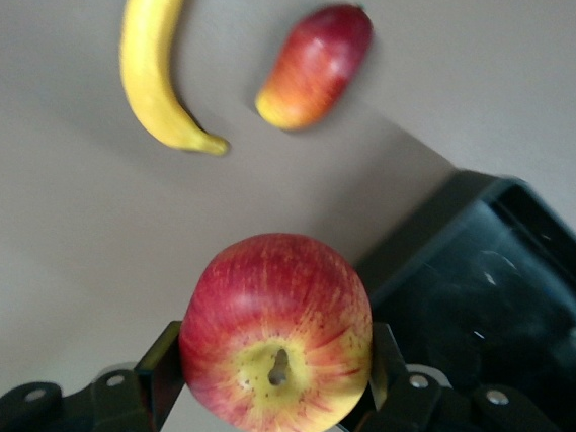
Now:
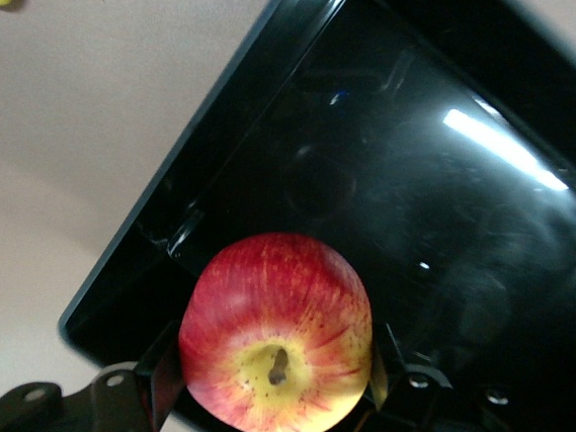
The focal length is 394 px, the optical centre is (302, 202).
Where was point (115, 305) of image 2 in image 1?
hidden
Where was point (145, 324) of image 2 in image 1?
hidden
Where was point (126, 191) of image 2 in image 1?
hidden
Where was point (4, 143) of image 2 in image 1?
[191, 231]
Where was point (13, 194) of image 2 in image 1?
[189, 264]
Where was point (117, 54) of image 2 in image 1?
[283, 184]
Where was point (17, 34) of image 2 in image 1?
[218, 168]
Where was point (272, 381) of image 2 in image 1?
moved
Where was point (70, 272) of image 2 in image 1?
hidden
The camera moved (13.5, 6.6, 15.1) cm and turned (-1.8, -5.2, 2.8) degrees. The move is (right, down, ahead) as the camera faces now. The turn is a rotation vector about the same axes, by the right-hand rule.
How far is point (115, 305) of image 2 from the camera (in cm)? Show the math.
Match in image 1: hidden, so can't triangulate
Estimated depth ≈ 23.3 cm
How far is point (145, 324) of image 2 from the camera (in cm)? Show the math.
Match in image 1: hidden, so can't triangulate
Estimated depth ≈ 24.1 cm
